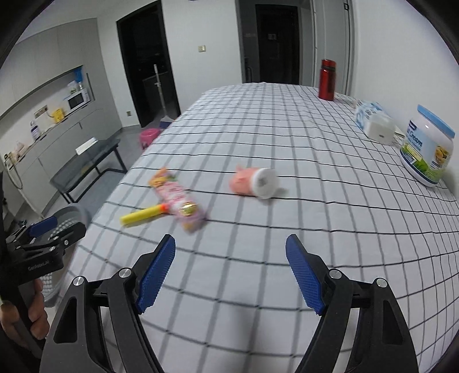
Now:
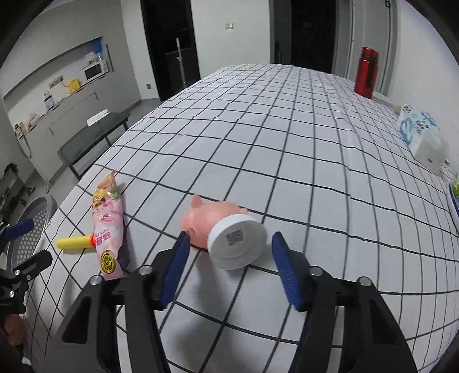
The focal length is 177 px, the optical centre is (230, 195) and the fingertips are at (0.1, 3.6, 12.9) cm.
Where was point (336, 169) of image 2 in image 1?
[307, 150]
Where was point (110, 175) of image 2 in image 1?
[162, 169]
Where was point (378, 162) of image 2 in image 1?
[336, 143]
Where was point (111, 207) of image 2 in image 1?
[174, 184]
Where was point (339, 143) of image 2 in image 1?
[308, 136]
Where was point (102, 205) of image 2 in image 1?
[164, 185]
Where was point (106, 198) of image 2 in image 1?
[165, 182]
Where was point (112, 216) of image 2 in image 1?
[179, 188]
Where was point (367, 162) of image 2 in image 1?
[327, 144]
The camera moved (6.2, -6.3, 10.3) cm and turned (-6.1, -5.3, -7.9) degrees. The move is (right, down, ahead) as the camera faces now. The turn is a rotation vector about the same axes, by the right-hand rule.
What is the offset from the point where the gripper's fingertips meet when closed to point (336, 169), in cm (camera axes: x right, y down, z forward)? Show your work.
Same point in image 1: (307, 150)
Lens distortion: too large to triangulate
Estimated depth: about 17.5 cm
Right of the camera: about 12.1 cm
Down from the camera: about -3.1 cm
Offset = (right, down, depth) - fingertips = (12.1, -3.1, 17.5) - (0.1, 3.6, 12.9) = (12.0, -6.7, 4.6) cm
Between the fingers? no
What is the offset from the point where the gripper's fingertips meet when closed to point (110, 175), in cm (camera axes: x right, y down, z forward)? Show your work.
Same point in image 1: (162, 169)
Lens distortion: too large to triangulate
Estimated depth: about 16.7 cm
Right of the camera: about -13.7 cm
Down from the camera: about -2.3 cm
Offset = (right, down, depth) - fingertips = (-13.7, -2.3, 16.7) - (0.1, 3.6, 12.9) = (-13.8, -5.9, 3.8) cm
Between the fingers? no
